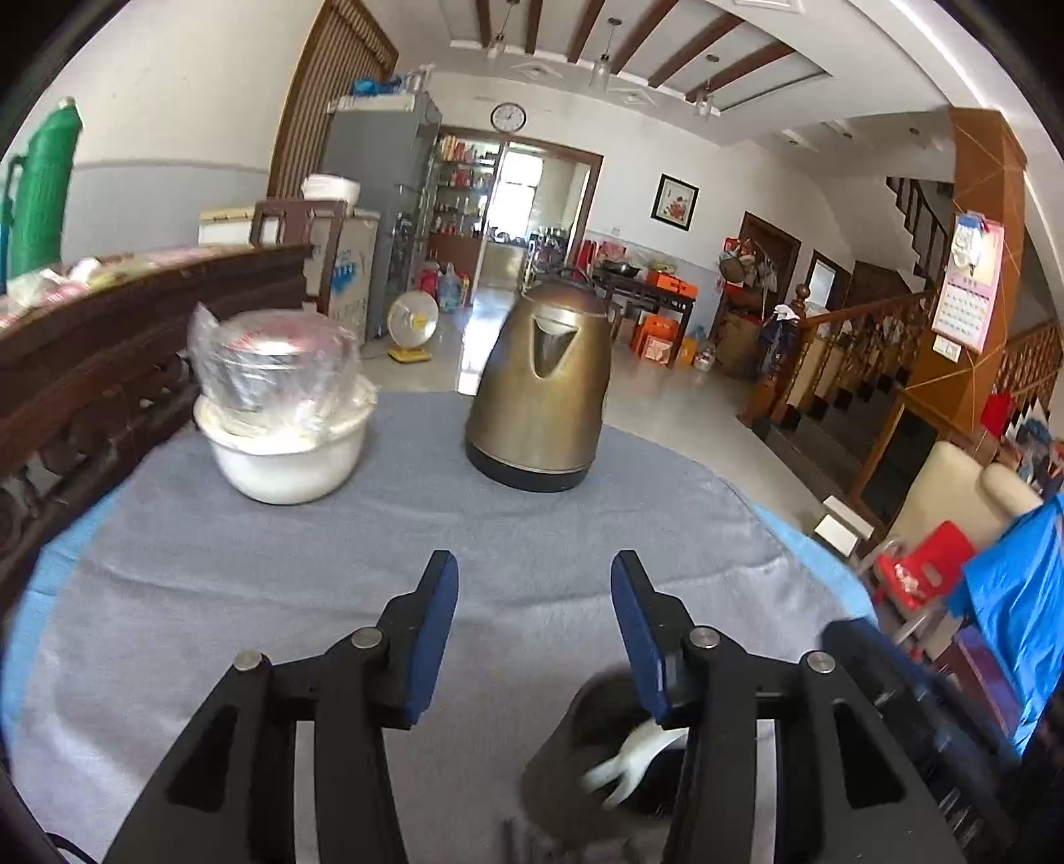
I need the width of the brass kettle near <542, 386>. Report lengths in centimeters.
13.7 cm
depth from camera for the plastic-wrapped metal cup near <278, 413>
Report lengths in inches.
11.0 in
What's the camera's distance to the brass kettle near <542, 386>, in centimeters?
41.0 cm
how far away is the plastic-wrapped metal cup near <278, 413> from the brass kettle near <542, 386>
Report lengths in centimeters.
25.1 cm
